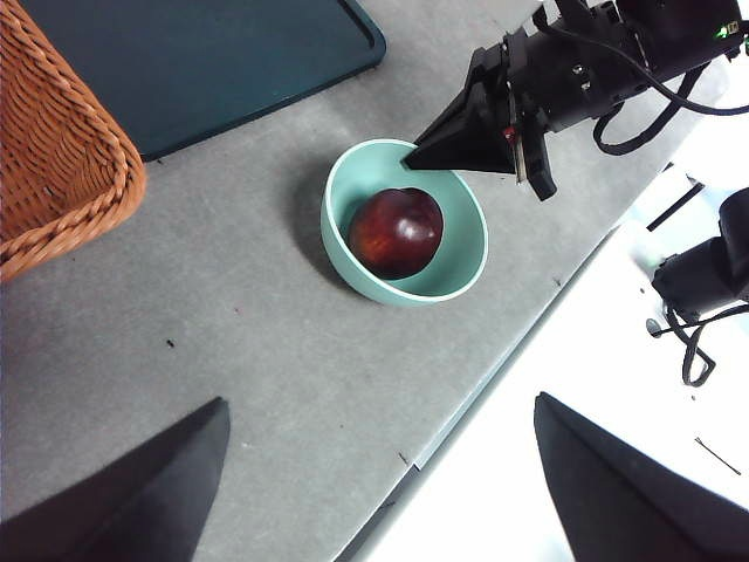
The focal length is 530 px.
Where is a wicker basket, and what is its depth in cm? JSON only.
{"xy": [71, 169], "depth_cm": 28.4}
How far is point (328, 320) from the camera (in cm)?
35.6
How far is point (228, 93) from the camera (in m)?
0.386
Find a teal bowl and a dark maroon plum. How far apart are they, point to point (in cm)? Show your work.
Teal bowl: at (370, 169), depth ≈ 37.9 cm
Dark maroon plum: at (396, 227), depth ≈ 34.2 cm
Gap in the image plane ≈ 4.9 cm
Depth gap = 37.9 - 34.2 = 3.7 cm
Total distance = √(gap in the image plane² + depth gap²) = √(4.9² + 3.7²) = 6.1 cm
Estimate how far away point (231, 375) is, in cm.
31.4
